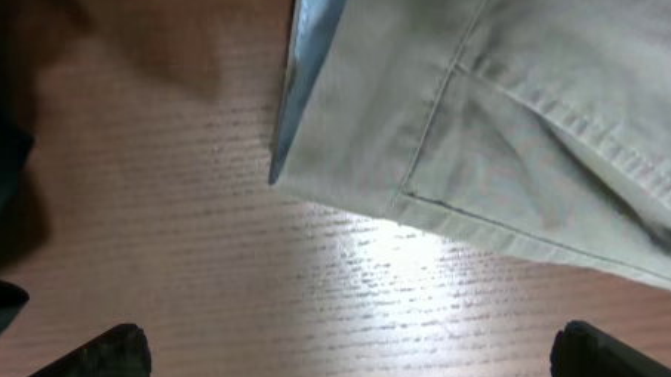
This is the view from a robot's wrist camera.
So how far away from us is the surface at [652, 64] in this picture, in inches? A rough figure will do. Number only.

6

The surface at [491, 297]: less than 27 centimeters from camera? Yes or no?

yes

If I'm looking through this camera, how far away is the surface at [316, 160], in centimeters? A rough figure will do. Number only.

16

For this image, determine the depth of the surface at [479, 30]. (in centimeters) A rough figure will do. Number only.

14

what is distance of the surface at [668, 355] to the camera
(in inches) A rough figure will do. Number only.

8

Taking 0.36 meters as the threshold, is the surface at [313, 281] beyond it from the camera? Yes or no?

no

